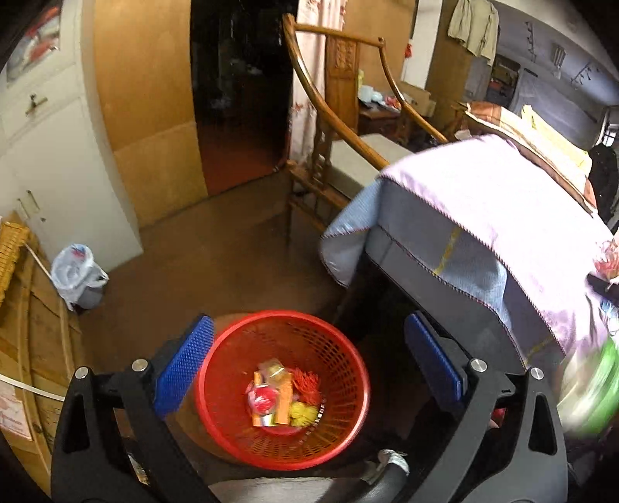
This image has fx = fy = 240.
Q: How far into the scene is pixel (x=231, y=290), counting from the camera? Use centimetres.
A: 95.9 centimetres
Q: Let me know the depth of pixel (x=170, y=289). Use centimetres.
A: 91.2 centimetres
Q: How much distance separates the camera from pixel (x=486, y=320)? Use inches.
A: 6.7 inches
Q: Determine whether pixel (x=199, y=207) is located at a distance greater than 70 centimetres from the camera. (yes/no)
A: yes
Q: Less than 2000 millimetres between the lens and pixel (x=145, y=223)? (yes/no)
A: yes
